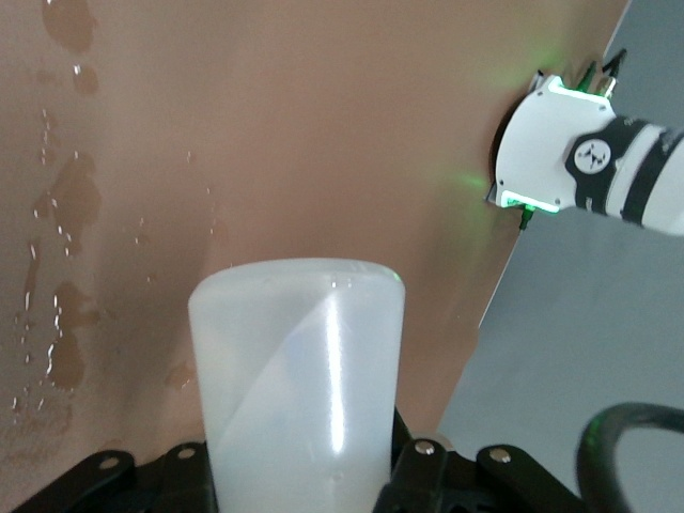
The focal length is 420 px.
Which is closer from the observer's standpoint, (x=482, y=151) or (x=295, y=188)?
(x=295, y=188)

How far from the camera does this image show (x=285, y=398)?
4.29 inches

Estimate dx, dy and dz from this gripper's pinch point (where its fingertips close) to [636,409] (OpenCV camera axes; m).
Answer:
(0.130, 0.002, 0.003)

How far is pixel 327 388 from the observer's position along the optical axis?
0.111 metres

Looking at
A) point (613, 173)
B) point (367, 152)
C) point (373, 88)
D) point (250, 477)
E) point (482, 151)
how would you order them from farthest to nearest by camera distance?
point (482, 151) → point (613, 173) → point (367, 152) → point (373, 88) → point (250, 477)

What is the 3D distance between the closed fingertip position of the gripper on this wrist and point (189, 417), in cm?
27.7

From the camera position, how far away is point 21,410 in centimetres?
28.0

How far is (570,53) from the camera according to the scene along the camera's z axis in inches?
23.23

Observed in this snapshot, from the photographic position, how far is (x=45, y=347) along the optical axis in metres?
0.272

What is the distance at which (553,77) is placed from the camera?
0.555 metres

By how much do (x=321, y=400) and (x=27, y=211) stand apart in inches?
8.77

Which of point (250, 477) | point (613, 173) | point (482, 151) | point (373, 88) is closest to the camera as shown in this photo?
point (250, 477)

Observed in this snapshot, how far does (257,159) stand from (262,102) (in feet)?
0.141

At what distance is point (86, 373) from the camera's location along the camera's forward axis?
0.980ft

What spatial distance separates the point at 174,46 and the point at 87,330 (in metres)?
0.198

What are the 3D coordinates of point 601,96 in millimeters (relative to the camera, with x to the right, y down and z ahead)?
(349, -220, 557)

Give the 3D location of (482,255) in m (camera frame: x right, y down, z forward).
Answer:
(0.229, -0.004, 0.687)

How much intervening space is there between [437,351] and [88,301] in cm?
57.7

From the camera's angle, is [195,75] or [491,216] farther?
[491,216]

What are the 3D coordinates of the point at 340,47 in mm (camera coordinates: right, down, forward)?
(-3, -168, 327)

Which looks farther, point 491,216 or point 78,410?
point 491,216

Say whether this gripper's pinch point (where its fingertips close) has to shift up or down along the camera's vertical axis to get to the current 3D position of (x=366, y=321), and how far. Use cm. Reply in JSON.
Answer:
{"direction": "up", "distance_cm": 4.2}

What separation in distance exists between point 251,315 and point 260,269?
0.013 m

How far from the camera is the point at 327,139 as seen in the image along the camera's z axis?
0.359 metres

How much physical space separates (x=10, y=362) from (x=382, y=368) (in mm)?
266

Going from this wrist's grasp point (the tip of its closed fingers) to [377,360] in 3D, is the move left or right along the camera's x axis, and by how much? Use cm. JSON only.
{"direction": "right", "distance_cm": 2.0}

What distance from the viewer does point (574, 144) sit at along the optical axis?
49.5 centimetres
